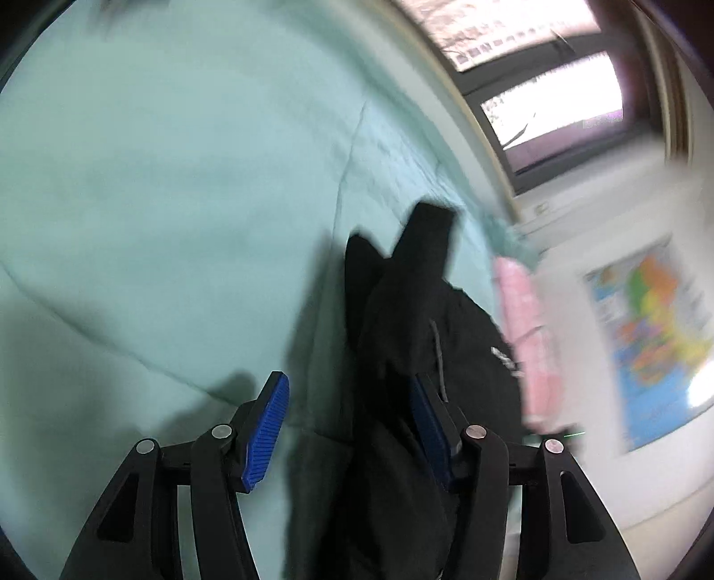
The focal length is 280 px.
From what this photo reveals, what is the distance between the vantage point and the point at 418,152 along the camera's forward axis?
73.8 cm

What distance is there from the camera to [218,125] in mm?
154

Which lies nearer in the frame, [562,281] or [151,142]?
[151,142]

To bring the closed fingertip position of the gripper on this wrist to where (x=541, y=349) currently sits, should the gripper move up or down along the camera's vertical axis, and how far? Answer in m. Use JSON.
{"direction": "down", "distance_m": 0.133}

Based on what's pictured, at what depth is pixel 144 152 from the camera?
0.337ft

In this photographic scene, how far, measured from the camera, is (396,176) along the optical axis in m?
0.46

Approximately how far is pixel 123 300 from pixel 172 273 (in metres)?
0.03

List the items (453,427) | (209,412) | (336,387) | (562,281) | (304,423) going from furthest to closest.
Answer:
(562,281) > (336,387) > (304,423) > (209,412) > (453,427)

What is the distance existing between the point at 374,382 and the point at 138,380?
10.6 cm

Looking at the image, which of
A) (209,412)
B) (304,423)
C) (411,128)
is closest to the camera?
(209,412)

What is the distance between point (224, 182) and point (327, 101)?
0.31 metres

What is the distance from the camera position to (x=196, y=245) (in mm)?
120

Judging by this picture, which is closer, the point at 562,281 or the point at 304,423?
the point at 304,423

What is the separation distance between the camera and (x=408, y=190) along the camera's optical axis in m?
0.49

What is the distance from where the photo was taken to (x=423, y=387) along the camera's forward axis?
102 millimetres

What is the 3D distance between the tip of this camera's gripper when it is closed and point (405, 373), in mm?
26

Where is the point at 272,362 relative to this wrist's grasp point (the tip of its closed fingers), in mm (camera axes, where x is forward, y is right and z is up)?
(5, -40, 5)

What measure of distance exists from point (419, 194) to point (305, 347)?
1.640 feet

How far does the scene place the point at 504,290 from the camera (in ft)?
3.10

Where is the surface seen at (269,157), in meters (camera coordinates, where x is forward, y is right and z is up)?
(0.187, -0.064, 0.114)

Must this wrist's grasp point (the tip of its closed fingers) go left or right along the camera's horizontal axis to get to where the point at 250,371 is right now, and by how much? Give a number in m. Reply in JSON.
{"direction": "left", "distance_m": 0.048}

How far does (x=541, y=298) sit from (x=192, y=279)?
1.48 meters

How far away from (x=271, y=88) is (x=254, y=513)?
364mm

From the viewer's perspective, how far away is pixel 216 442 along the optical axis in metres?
0.07

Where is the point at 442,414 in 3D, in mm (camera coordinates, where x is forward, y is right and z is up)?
(85, 31, -38)

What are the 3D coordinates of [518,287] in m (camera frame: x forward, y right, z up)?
(0.960, 0.669, 0.067)

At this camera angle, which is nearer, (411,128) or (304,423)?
(304,423)
